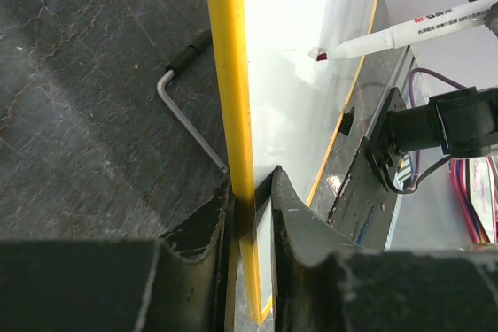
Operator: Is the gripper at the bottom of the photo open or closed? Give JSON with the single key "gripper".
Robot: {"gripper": "closed"}
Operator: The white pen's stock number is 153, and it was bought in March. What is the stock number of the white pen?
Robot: The white pen's stock number is 153.
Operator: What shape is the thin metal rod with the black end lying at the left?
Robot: Bent, like an L
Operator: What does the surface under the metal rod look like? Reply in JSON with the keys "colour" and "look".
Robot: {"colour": "dark grey", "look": "stone-like with veins"}
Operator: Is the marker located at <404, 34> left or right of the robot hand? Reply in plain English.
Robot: Hmm, right.
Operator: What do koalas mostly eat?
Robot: Koalas mostly eat eucalyptus leaves.
